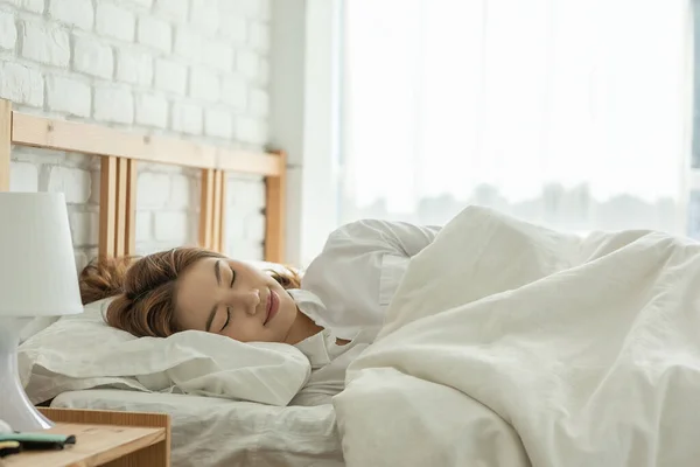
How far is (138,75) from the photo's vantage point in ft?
8.13

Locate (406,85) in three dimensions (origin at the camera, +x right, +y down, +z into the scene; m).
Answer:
(0.17, -0.45, 3.10)

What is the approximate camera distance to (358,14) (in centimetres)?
316

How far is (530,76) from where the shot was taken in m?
2.94

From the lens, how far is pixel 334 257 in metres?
2.23

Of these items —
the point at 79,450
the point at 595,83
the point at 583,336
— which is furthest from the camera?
the point at 595,83

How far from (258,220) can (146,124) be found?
2.23ft

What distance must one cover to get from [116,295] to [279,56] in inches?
49.3

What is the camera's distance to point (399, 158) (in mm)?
3102

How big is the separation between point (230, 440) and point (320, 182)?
5.50 feet

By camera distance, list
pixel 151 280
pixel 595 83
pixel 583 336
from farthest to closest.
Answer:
pixel 595 83, pixel 151 280, pixel 583 336

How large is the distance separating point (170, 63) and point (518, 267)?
1.14 m

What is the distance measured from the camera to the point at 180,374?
5.87ft

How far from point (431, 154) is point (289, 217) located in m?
0.48

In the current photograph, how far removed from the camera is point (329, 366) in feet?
6.34

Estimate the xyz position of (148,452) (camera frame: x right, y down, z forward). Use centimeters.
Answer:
(-30, 32, 151)

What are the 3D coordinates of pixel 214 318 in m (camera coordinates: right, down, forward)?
(-0.26, 0.16, 1.97)

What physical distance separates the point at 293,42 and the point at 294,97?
17cm

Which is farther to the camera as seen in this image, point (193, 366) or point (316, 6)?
point (316, 6)

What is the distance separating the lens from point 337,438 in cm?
156

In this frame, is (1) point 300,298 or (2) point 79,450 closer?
(2) point 79,450

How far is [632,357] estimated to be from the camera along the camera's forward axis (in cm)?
151

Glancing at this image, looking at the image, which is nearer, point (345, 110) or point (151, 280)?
point (151, 280)
